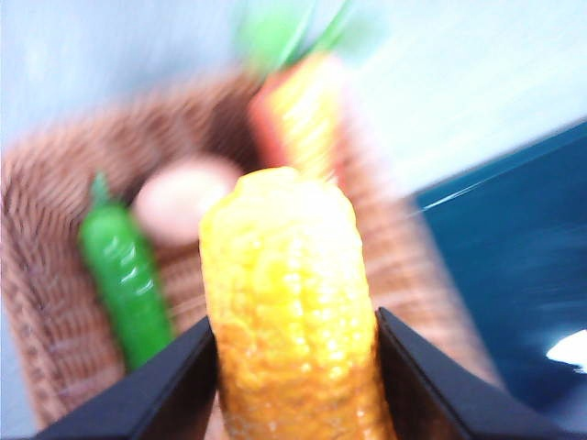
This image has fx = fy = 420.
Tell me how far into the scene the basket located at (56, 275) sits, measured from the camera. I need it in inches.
The basket located at (56, 275) sits about 8.4 inches away.
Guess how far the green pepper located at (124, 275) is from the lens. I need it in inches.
Maybe 8.6 inches.
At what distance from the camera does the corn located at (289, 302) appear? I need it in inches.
Looks like 3.6 inches.
